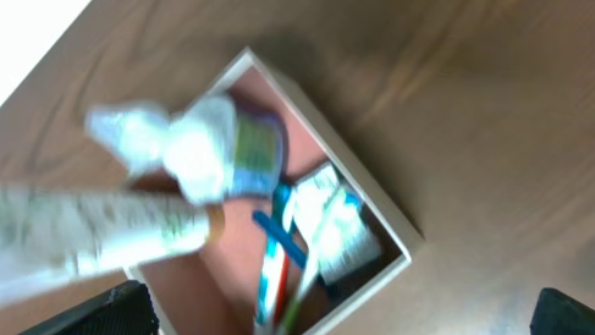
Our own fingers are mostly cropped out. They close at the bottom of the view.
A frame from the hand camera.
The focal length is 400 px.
> How far to go forward till I'm level with the leaf-print tube?
A: 20.3 centimeters B: 34.3 centimeters C: 7.1 centimeters D: 12.0 centimeters
D
> State the lateral offset of the leaf-print tube with respect to the gripper tips.
A: 17.6 centimeters right B: 17.6 centimeters left
B
